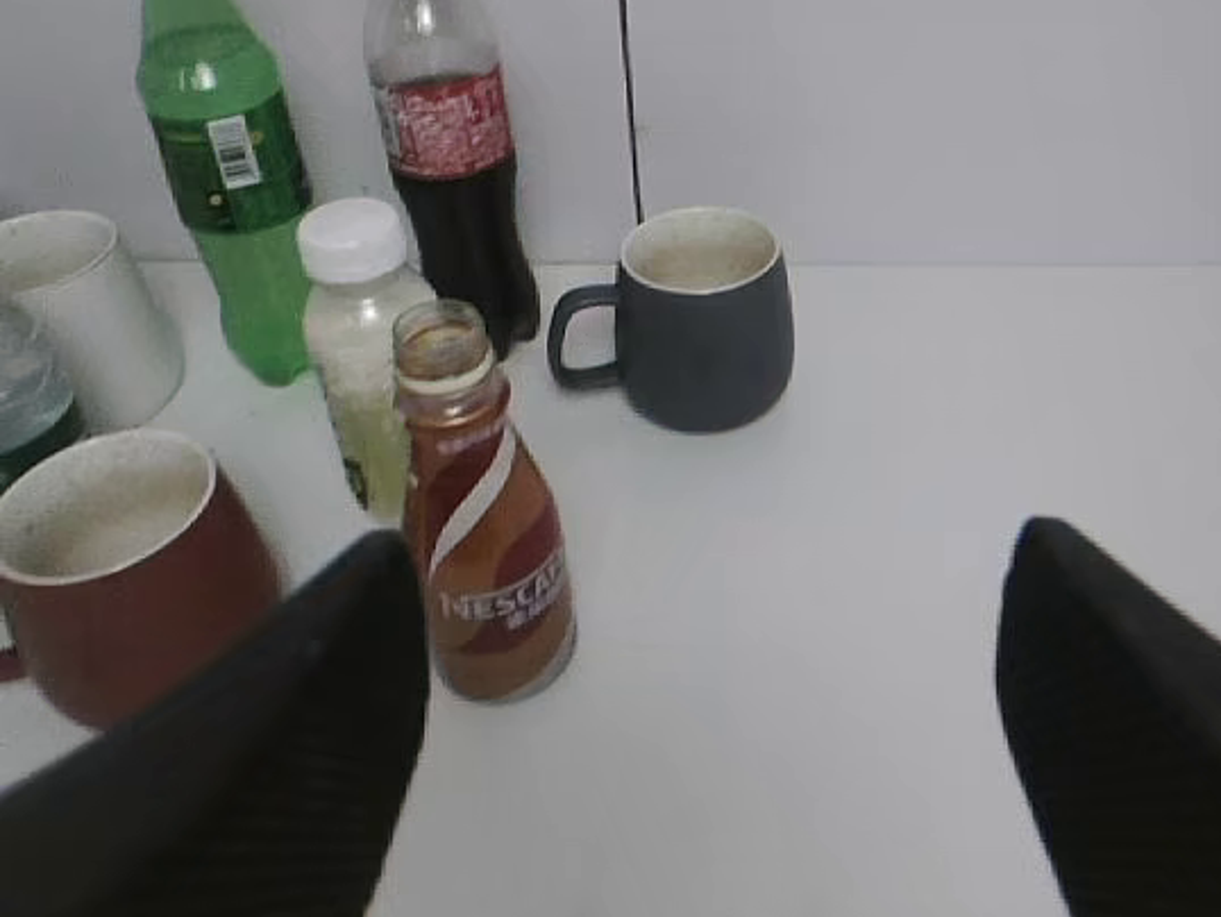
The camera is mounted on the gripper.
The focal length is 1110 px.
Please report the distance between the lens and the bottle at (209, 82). 48.7 centimeters.
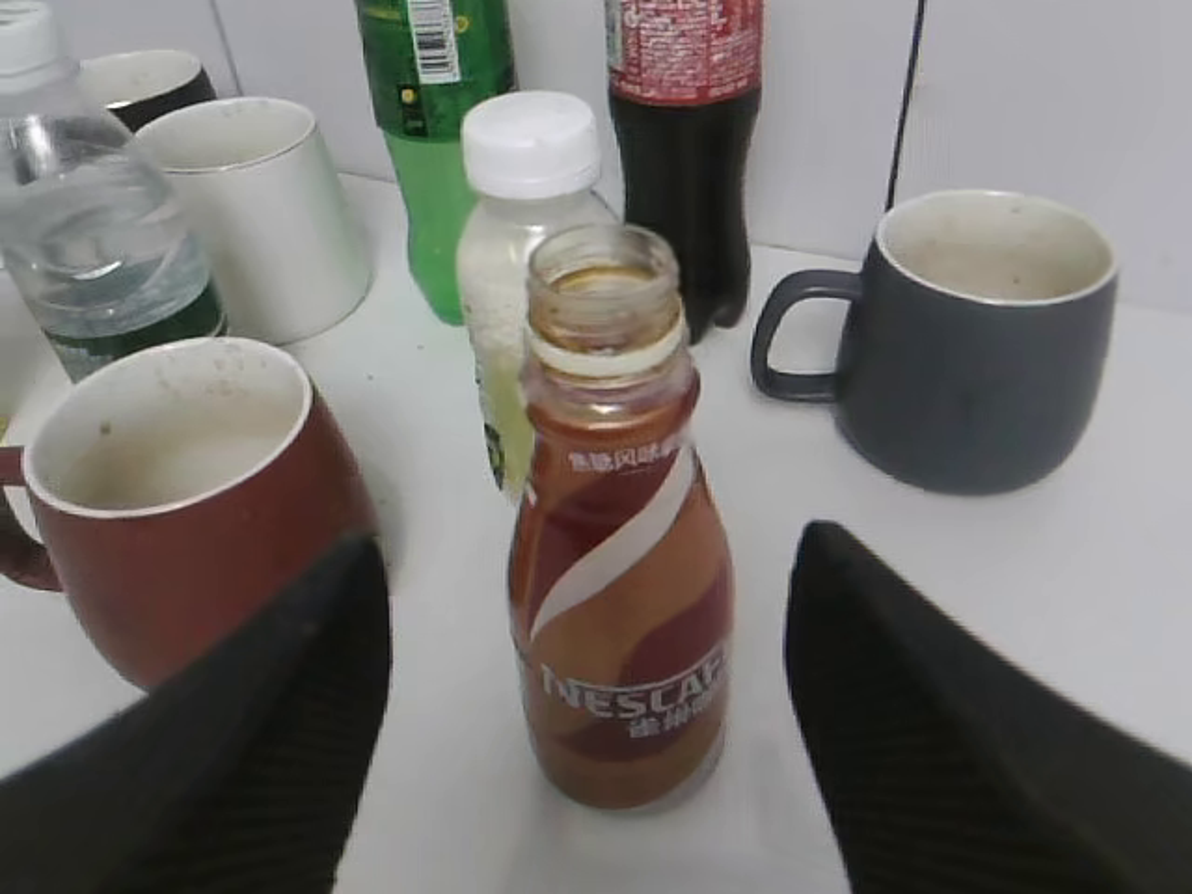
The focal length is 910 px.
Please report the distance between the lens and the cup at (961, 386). 29.4 centimeters.
